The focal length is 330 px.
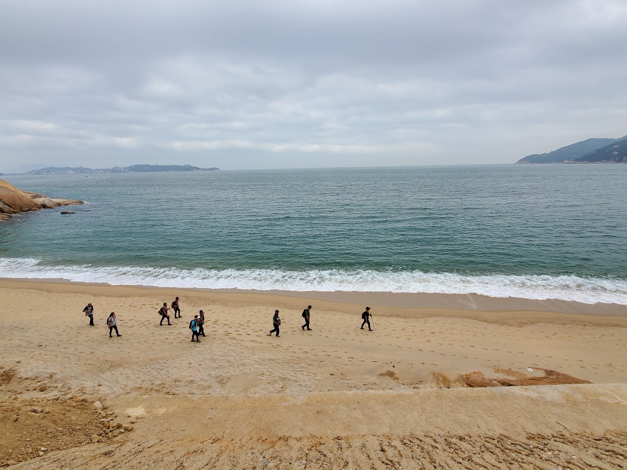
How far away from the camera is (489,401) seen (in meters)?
9.70

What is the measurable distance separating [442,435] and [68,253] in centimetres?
3621

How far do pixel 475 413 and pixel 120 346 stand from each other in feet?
44.6

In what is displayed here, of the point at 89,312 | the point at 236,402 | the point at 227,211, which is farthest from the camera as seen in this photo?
the point at 227,211

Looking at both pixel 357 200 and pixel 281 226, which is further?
pixel 357 200

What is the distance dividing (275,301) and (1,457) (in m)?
14.6

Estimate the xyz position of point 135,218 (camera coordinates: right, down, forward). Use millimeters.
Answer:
(-27802, -2547, 51170)

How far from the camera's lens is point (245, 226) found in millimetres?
43572

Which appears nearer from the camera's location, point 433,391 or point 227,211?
point 433,391

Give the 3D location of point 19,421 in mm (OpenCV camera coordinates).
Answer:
(-7308, 4634, 8061)

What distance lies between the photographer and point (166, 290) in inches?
898

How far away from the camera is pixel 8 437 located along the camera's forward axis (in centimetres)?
750

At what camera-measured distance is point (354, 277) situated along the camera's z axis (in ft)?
82.2

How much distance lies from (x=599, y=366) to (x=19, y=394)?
69.6ft

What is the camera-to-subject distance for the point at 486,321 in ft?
59.8

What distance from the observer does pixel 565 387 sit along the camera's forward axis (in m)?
10.7

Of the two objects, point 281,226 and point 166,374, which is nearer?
point 166,374

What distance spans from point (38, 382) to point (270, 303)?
11754mm

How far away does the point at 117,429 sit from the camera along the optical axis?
27.5ft

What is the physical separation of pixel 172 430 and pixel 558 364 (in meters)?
14.8

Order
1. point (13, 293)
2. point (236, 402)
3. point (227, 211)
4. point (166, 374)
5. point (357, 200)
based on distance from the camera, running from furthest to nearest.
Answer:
point (357, 200), point (227, 211), point (13, 293), point (166, 374), point (236, 402)

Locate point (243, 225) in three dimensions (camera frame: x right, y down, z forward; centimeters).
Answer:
(-948, -128, 4437)

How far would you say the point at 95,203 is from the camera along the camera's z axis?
70.9 m
